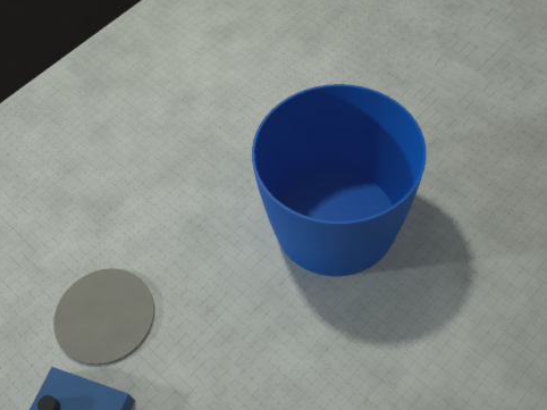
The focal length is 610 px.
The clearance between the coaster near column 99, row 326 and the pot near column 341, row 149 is 13.7 cm.
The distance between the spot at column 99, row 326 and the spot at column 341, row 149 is 30.2 cm.
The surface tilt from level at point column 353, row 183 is 0 degrees.
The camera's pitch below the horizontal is 58 degrees.
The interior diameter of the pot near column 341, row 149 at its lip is 14.5 cm.
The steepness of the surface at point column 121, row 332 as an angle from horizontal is 0 degrees.
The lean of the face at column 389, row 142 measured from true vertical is 5 degrees.
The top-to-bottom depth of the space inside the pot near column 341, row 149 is 11.8 cm.
